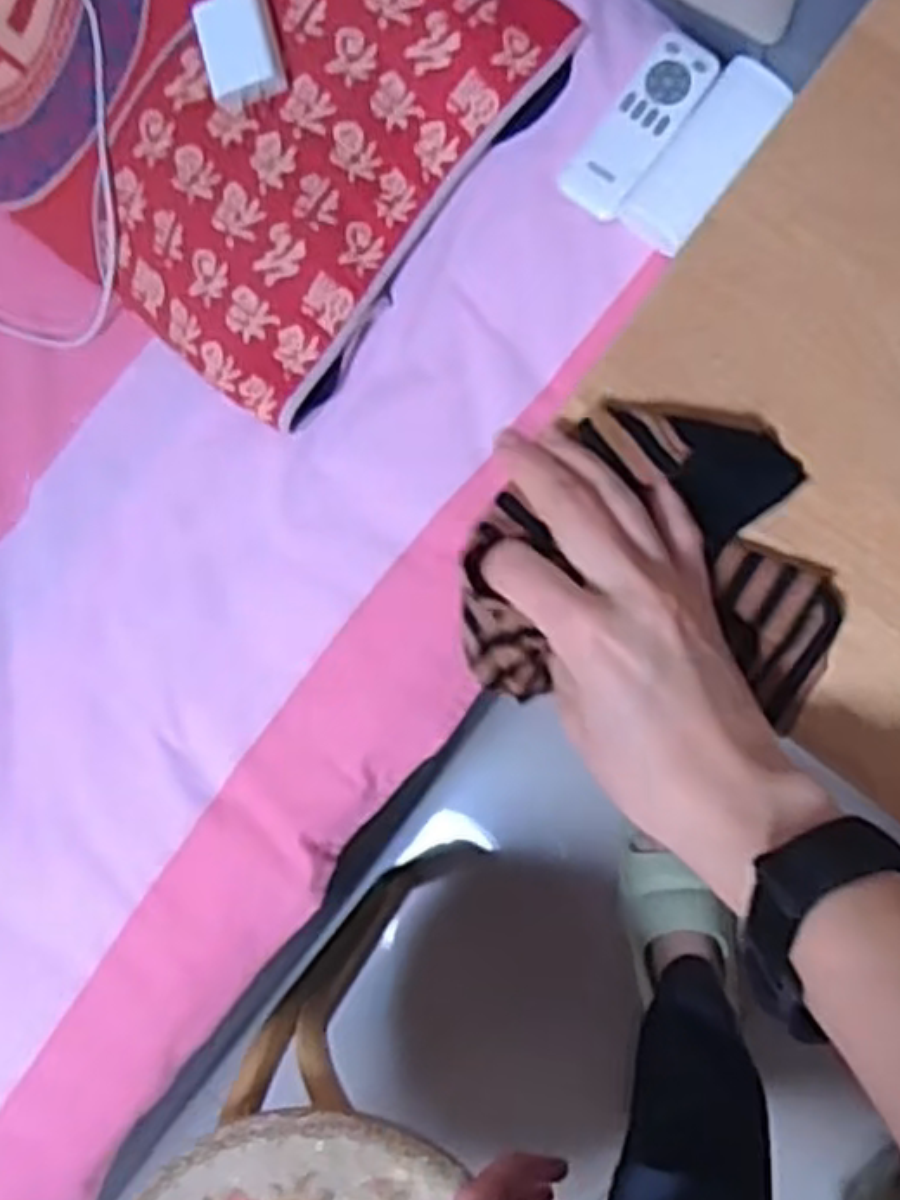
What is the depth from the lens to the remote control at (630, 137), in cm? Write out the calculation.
Edges: (697, 43), (579, 208)
Physical size parallel to the image plane ≈ 13.4 cm
Size in the image = sqrt((697 - 579)^2 + (208 - 43)^2) = 203 px
Focal length ≈ 1140 px
Depth = focal length * physical size / size in the image = 1140 * 13.4 / 203 = 75.3 cm
